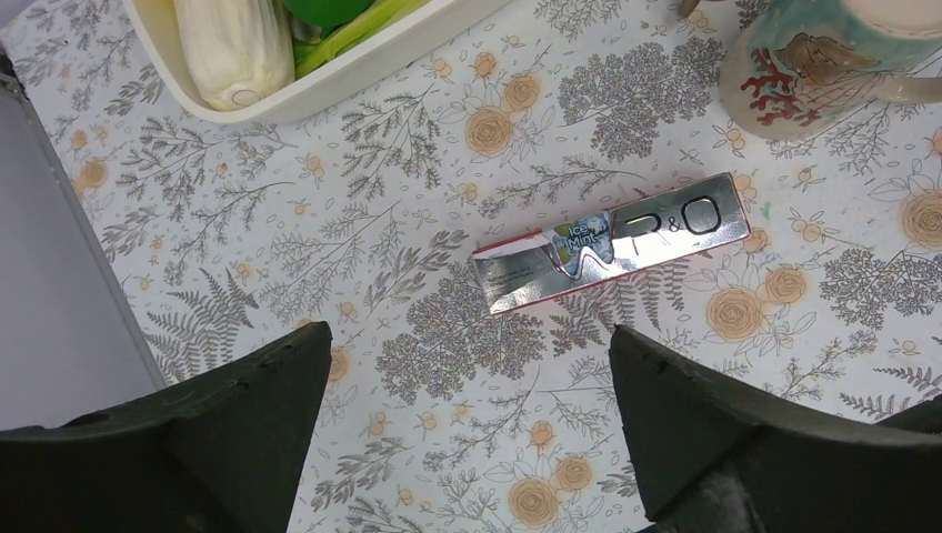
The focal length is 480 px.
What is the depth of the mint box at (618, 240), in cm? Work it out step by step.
Real span ≈ 18.7 cm
Edge pixels: (479, 284), (741, 203)
Span in the image = √((741 − 479)² + (284 − 203)²) = 274 px
Distance from the camera = focal length × real span ÷ span in the image = 480 × 18.7 ÷ 274 = 32.8 cm
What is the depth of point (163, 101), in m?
0.450
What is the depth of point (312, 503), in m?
0.420
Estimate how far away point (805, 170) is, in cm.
34.8
